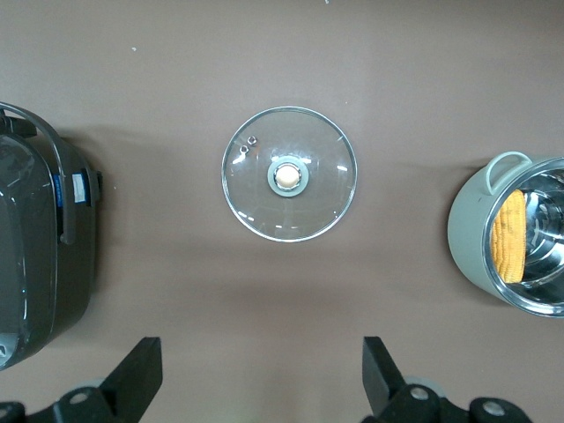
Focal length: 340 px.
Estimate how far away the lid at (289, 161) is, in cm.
60.9
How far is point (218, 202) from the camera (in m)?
0.620
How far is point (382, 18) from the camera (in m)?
0.575
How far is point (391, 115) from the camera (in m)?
0.595
